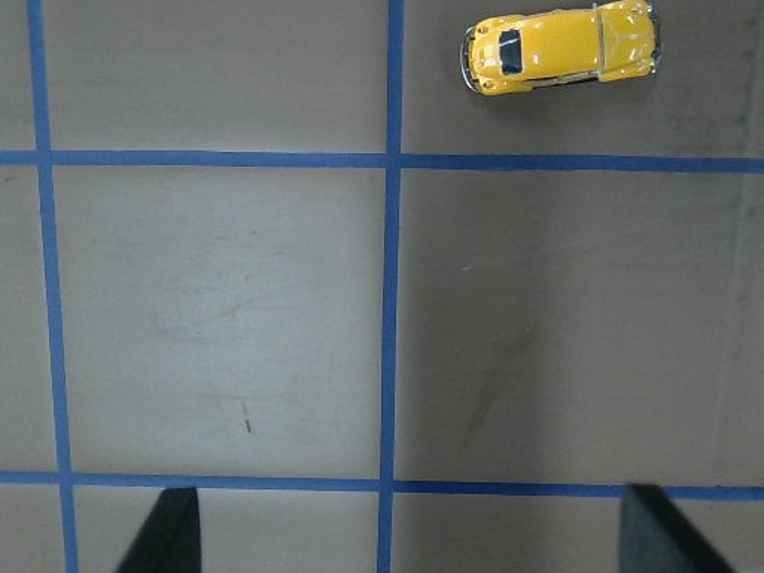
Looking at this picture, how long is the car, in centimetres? Along its longest axis, the car measures 12.6cm.
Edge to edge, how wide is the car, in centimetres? A grasp on the car requires a jaw opening of about 4.6cm.
